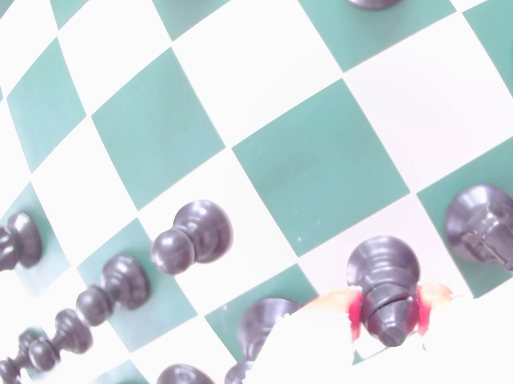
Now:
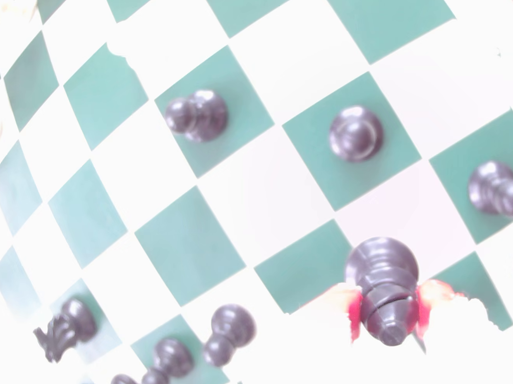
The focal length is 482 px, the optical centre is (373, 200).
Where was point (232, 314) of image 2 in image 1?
[200, 213]
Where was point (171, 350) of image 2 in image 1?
[123, 269]
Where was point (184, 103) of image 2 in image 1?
out of view
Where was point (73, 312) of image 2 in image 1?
[18, 228]
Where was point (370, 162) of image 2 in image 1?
[391, 12]
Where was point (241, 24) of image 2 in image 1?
out of view
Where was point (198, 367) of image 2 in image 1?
[156, 293]
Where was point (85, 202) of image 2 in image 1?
[45, 88]
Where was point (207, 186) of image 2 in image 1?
[184, 48]
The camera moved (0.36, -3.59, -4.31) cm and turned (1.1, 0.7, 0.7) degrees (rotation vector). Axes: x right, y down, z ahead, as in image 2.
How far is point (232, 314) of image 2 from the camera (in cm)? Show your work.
In image 1: (200, 213)
Lens distortion: too large to triangulate
Depth by eye ≈ 16.4 cm
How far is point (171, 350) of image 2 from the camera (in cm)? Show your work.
In image 1: (123, 269)
Lens distortion: too large to triangulate
Depth by eye ≈ 16.5 cm
